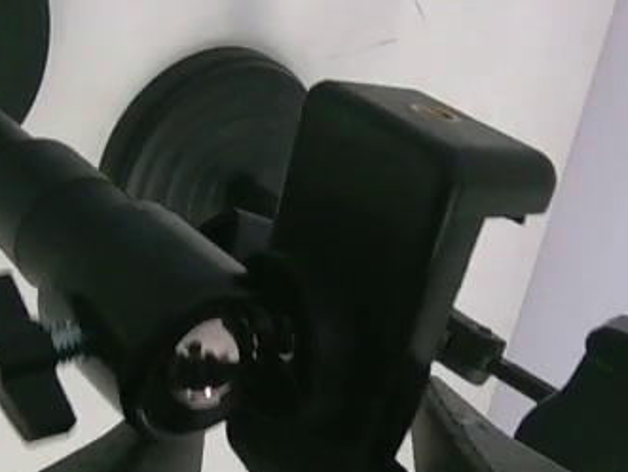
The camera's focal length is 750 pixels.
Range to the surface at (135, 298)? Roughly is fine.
10 centimetres
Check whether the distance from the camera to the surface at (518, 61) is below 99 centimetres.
yes
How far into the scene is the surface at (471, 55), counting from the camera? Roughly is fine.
42 centimetres
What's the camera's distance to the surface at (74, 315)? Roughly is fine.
11 centimetres
